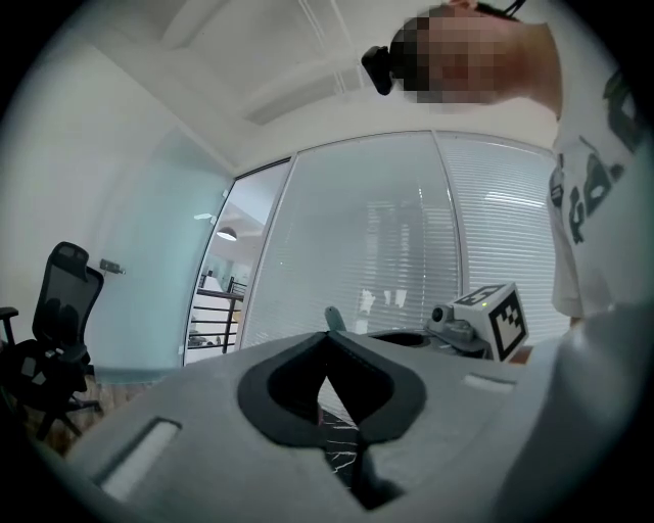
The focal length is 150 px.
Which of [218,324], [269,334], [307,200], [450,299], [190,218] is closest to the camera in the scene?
[450,299]

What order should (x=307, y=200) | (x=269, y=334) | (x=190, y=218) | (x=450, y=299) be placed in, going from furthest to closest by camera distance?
(x=190, y=218), (x=307, y=200), (x=269, y=334), (x=450, y=299)

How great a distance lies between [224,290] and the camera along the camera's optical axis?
7.737 ft

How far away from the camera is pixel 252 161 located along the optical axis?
1546 millimetres

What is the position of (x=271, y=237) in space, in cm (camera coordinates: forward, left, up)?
(103.7, 39.1, 16.1)

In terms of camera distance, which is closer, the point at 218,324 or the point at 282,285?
the point at 282,285

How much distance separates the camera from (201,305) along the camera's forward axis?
169.5 cm

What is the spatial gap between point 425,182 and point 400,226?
1.097 feet

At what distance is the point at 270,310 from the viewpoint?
2.822ft

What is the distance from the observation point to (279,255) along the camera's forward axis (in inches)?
37.63

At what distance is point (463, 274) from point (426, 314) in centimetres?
24.9

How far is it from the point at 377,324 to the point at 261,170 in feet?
5.928

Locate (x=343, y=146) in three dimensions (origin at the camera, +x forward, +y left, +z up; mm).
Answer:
(1060, -133, 909)

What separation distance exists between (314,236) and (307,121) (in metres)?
1.576

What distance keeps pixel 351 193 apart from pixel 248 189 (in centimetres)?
154.9

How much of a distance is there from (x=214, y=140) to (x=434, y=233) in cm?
243.4

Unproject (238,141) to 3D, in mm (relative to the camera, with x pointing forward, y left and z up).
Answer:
(1673, 1247, 1681)

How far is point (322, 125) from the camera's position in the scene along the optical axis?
49.36 inches

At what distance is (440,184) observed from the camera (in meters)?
0.699

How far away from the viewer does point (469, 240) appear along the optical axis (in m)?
0.577

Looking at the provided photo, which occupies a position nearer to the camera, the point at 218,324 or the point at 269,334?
the point at 269,334

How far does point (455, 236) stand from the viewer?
61.0 cm

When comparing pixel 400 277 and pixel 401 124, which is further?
pixel 401 124
